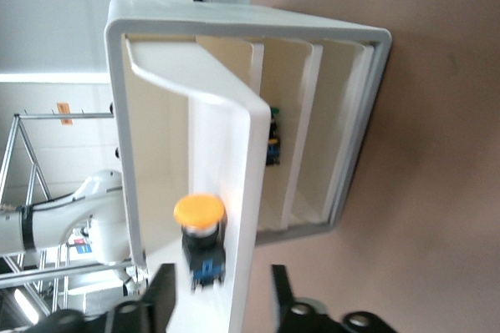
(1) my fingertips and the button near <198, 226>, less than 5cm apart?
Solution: No
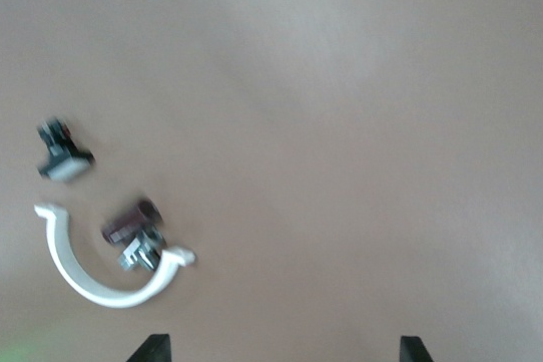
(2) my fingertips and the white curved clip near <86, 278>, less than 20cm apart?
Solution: No
